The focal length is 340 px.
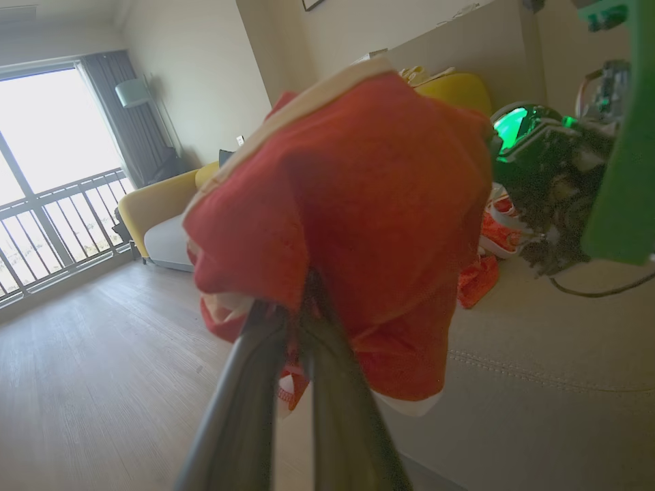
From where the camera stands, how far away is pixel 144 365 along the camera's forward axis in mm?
1303

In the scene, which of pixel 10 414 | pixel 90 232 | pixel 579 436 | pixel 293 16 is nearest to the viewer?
pixel 579 436

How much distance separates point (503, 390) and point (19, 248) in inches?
142.75

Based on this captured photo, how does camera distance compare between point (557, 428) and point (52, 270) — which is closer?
point (557, 428)

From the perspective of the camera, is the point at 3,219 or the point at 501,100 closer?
the point at 501,100

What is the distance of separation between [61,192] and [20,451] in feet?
8.491

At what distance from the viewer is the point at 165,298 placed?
194.2cm

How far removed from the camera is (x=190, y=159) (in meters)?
3.209

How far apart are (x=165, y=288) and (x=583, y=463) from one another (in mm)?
2196

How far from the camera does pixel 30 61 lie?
252.4cm

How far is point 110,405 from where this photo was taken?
1122 millimetres

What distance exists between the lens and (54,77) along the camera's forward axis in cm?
274.9

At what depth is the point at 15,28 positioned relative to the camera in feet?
7.957

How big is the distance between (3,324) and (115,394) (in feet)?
7.506

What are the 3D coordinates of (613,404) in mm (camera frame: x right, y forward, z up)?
(270, 327, -150)

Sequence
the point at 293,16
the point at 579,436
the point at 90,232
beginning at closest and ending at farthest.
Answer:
the point at 579,436, the point at 293,16, the point at 90,232

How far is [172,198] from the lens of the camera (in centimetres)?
262.7

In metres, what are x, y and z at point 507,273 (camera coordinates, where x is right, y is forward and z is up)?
(0.248, 0.482, -0.039)

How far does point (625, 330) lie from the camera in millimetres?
358

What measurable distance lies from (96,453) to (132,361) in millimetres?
489

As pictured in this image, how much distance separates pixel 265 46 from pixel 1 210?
2571 mm

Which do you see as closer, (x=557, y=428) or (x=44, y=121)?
(x=557, y=428)

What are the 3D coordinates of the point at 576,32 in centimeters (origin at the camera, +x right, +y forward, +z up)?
(95.2, 127.7, 81.7)
